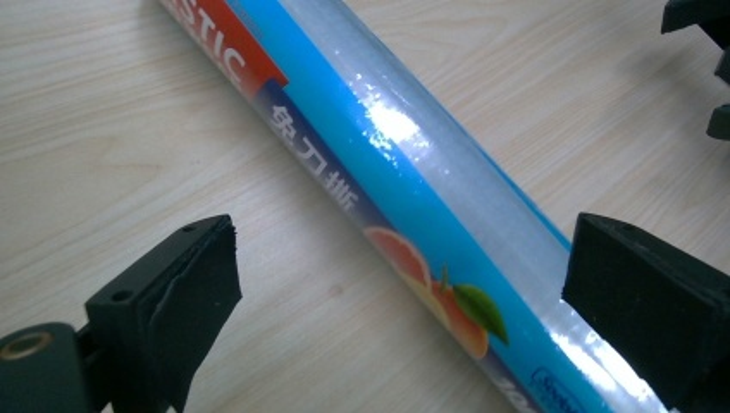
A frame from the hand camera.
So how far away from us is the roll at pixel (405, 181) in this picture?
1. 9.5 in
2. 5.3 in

2

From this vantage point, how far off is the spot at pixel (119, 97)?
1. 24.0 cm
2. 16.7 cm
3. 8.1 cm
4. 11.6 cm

2

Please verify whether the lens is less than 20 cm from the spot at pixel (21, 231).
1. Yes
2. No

1

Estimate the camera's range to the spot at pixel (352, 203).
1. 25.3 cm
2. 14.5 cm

2

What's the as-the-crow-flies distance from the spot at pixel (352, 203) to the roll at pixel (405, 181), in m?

0.024 m

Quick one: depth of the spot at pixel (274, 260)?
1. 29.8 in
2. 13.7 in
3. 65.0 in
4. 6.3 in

4

